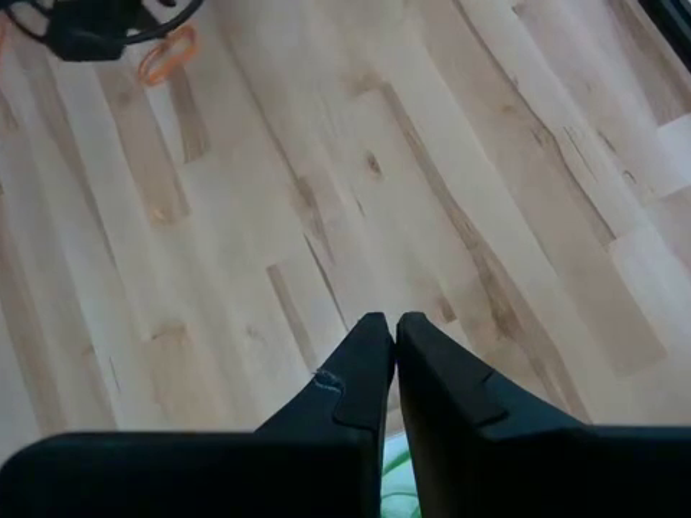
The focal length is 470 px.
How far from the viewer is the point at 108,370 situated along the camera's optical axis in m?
0.427

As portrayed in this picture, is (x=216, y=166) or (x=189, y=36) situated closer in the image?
(x=216, y=166)

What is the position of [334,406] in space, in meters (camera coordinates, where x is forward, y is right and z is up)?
(0.063, -0.001, -0.020)

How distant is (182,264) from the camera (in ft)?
1.427

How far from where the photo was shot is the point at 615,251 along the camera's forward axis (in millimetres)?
374

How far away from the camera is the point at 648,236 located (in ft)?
1.220

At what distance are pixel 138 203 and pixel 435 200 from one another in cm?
28.2

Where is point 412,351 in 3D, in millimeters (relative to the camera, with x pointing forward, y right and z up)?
(86, 12, -17)

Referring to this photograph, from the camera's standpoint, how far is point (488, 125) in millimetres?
411

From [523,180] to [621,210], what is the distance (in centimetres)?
8.2

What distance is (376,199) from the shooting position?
41.6cm

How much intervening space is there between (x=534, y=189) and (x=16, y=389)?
504 mm

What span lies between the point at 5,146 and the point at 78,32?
8.11 inches

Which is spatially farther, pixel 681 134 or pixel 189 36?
pixel 189 36

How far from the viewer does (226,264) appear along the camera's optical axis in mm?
428

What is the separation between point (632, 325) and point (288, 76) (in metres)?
0.374

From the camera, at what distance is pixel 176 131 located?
0.462 m

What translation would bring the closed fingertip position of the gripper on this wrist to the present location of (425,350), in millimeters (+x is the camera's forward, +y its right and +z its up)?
(-26, 1, 2)

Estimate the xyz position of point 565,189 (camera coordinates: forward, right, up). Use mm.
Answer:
(390, 186, 59)

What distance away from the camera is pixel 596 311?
36.9cm

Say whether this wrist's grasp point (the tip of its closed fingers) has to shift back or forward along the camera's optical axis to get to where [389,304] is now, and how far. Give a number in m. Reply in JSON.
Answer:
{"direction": "forward", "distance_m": 0.288}

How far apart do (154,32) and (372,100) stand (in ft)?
0.804

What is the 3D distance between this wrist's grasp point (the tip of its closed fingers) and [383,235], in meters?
0.303

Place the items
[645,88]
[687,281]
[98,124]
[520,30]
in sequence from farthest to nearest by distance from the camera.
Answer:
[98,124] > [520,30] > [645,88] > [687,281]

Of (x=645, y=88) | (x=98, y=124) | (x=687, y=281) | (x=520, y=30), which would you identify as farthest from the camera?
(x=98, y=124)

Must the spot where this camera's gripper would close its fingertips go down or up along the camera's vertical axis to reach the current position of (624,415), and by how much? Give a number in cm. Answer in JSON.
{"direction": "down", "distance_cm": 10.2}

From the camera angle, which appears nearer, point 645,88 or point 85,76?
point 645,88
